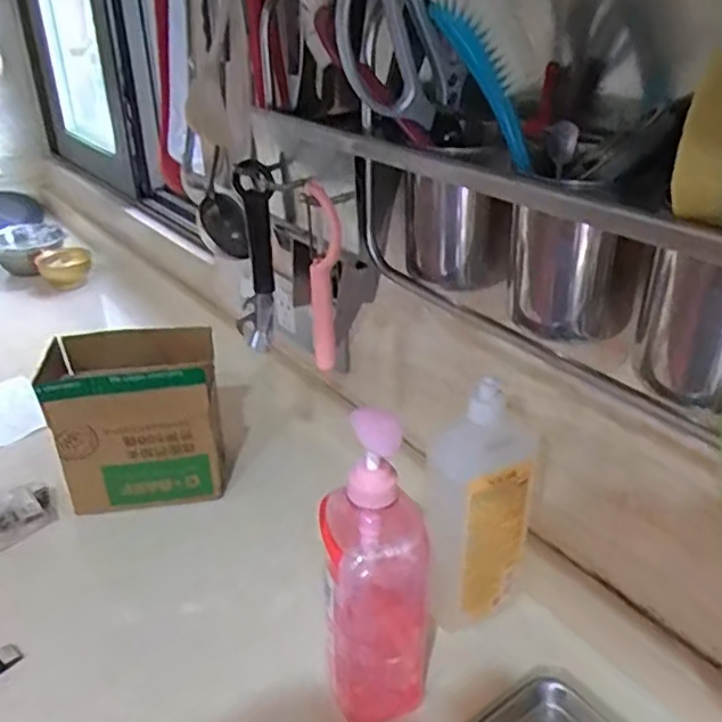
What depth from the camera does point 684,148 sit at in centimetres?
30.7

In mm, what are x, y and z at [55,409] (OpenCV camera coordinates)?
(-301, 48, 691)

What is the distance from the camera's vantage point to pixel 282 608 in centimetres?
63.5

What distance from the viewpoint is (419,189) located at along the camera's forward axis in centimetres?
51.1

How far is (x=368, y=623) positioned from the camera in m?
0.505

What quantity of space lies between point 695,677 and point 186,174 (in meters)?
0.743

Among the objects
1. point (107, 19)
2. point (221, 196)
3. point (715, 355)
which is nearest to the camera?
point (715, 355)

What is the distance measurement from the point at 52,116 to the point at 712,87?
4.845ft

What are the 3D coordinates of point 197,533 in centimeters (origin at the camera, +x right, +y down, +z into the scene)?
(-17.1, 18.1, 73.6)

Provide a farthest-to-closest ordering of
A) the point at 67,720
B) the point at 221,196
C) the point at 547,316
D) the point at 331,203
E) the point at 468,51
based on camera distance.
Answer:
the point at 221,196 → the point at 67,720 → the point at 331,203 → the point at 547,316 → the point at 468,51

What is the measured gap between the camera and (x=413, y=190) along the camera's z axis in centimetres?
51.6

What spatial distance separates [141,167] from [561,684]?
1110 millimetres

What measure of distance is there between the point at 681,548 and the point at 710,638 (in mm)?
71

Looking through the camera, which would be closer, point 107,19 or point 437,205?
point 437,205

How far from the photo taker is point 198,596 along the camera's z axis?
0.662 meters

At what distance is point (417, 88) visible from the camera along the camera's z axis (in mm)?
457

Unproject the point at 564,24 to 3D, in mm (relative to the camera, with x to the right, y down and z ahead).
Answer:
(169, -280, 584)

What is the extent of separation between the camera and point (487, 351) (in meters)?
0.640

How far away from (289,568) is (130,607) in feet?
0.506

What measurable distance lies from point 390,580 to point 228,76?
0.543 m

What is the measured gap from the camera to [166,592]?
0.671 m

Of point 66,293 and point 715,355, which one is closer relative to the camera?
point 715,355
